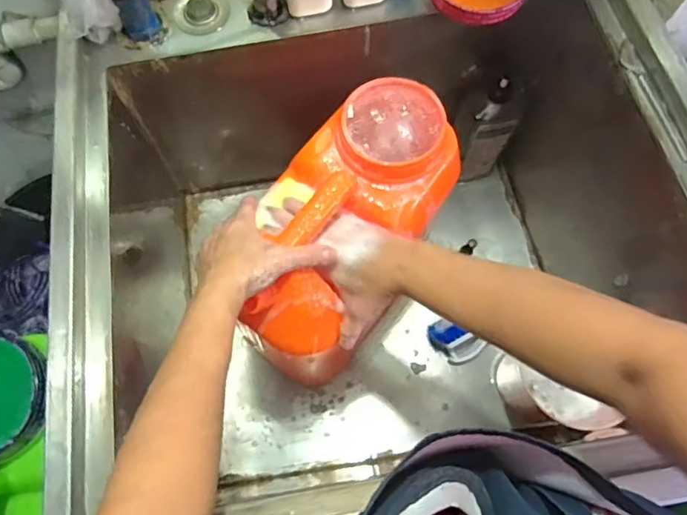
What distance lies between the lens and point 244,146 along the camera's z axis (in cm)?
103.1

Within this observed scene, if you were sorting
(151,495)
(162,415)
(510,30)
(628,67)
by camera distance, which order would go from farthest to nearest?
(510,30), (628,67), (162,415), (151,495)

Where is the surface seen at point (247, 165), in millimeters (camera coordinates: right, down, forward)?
(-196, -187, 1046)

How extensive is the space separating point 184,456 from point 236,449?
540 millimetres

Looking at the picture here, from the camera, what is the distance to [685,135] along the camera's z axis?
1.942 feet

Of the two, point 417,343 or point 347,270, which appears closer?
point 347,270

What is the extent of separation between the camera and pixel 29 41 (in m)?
0.74

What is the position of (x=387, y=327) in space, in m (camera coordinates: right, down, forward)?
(0.072, 0.115, 0.909)

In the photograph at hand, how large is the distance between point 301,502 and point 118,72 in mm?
544

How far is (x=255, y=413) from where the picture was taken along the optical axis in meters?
0.88

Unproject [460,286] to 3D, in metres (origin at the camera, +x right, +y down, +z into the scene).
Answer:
(0.100, 0.024, 0.469)

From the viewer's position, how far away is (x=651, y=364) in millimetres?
350

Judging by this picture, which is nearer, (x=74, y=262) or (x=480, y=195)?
(x=74, y=262)

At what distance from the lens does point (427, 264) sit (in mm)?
493

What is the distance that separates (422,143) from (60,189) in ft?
1.29

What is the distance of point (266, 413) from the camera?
874 millimetres

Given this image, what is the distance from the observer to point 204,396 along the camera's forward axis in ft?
1.27

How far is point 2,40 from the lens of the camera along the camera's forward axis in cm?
72.9

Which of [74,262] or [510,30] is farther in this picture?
[510,30]

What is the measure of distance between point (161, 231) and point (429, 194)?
58.0 cm

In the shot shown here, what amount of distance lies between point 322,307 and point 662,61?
0.47 m

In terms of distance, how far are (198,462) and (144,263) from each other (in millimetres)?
668

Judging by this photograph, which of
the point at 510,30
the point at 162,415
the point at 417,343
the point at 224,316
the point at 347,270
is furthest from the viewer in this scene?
the point at 417,343
